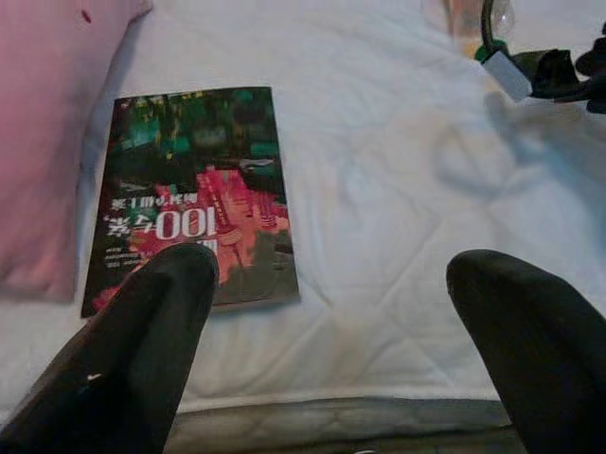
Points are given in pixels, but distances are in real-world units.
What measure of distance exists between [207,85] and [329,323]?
0.881ft

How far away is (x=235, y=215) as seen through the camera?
30.2 centimetres

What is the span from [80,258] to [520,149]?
366 millimetres

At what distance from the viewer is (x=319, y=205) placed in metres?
0.314

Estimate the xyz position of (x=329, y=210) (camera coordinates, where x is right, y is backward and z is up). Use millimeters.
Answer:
(16, -311, 14)

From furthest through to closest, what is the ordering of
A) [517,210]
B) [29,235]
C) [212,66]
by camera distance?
[212,66], [517,210], [29,235]

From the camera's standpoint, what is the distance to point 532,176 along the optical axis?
319 millimetres

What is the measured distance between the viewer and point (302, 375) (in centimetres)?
27.9

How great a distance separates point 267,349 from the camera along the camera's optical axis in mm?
286

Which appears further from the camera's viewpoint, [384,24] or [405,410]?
[384,24]

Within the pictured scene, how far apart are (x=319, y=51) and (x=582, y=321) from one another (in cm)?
40.9

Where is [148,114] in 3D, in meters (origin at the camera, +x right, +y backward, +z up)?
(-0.146, -0.352, 0.104)

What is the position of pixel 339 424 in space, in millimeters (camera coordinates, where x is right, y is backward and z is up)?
(22, -273, -138)

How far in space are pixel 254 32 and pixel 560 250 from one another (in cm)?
37.6

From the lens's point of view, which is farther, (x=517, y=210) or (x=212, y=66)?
(x=212, y=66)

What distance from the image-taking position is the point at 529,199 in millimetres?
310

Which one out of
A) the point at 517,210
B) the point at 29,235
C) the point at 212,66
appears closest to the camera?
the point at 29,235

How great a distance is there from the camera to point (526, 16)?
43.4 cm

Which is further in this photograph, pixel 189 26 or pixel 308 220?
pixel 189 26

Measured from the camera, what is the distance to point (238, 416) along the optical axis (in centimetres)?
27.3

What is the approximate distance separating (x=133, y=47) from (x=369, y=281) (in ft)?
1.211

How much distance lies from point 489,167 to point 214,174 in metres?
0.228

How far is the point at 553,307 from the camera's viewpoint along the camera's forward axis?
67 millimetres
